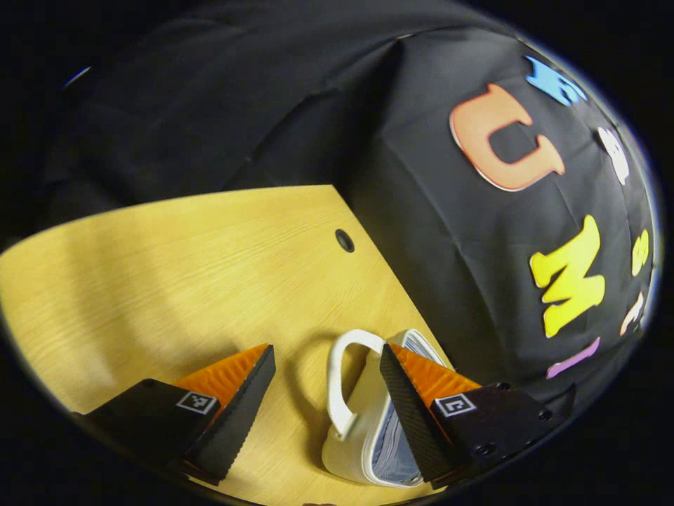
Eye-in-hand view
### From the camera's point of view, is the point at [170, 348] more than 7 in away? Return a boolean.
False

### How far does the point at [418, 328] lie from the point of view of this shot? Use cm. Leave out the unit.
46.2

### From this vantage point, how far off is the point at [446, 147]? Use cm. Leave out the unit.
39.8

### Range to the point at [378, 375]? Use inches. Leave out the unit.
7.0

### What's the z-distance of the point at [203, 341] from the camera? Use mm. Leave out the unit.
121

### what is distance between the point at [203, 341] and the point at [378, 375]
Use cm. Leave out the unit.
15.5

